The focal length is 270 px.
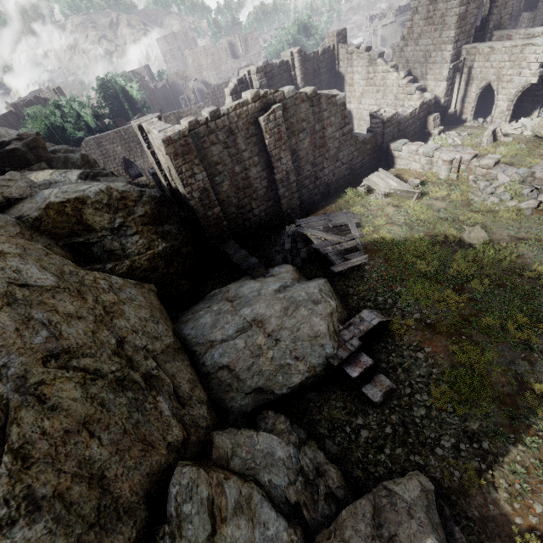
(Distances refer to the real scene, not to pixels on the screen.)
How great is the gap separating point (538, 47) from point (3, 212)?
31316 mm

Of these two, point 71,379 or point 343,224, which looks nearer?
point 71,379

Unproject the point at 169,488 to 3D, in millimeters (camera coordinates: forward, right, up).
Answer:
(5469, -2059, -4366)

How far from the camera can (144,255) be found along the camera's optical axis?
11.8 m

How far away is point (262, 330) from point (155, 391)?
12.8 feet

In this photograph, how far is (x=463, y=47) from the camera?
70.3 feet

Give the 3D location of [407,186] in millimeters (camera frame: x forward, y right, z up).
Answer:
(17109, 8581, 5373)

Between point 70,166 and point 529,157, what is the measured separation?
29.4 m

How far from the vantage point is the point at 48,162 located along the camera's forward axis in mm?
17516

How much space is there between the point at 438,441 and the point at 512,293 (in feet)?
20.8

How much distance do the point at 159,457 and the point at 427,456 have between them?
671 centimetres

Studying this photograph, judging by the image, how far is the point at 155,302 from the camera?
34.6 ft

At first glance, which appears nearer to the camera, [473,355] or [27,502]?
[27,502]

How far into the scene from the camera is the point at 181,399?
7.81 meters

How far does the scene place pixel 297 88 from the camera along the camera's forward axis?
78.2 ft

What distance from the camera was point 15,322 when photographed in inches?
241

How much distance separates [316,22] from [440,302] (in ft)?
294

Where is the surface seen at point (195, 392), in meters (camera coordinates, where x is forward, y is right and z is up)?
(8.38, -2.34, -3.73)

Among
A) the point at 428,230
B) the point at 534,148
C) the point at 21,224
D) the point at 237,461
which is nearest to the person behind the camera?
the point at 237,461

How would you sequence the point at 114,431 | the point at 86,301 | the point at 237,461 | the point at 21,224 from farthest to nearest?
the point at 21,224
the point at 86,301
the point at 237,461
the point at 114,431

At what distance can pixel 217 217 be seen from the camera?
14984mm

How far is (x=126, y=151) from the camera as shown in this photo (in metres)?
32.2

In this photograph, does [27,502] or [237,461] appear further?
[237,461]
